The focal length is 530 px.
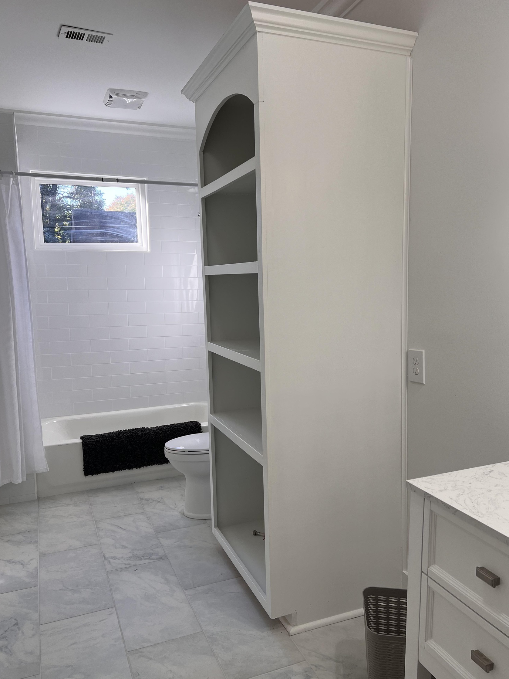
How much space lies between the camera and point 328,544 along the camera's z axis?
79.2 inches

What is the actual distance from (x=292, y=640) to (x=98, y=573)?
1.02 metres

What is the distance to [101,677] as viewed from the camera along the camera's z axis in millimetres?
1803

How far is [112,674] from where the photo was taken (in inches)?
71.5

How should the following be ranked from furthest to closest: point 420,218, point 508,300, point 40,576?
point 40,576 > point 420,218 > point 508,300

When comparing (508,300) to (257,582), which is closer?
(508,300)

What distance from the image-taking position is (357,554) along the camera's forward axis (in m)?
2.07

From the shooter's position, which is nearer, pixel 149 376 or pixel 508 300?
pixel 508 300

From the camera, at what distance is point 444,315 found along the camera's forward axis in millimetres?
1859

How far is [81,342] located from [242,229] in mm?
2025

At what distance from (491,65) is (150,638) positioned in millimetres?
2306

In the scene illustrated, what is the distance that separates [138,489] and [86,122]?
8.88 ft

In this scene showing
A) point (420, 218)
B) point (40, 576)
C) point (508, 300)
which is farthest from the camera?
point (40, 576)

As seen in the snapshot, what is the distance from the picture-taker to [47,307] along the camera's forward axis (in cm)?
401

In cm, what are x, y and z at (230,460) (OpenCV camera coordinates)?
(-12, 62, 268)

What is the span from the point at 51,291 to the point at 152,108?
154cm

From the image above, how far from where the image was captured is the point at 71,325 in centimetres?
408

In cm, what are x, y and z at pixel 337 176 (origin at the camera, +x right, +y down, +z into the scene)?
(30, -58, 189)

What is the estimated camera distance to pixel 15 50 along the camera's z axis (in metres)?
2.71

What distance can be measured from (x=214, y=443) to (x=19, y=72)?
2368 millimetres

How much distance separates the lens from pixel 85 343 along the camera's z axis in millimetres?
4129

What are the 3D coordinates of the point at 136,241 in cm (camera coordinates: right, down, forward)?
(-97, -80, 434)

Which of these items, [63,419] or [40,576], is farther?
[63,419]
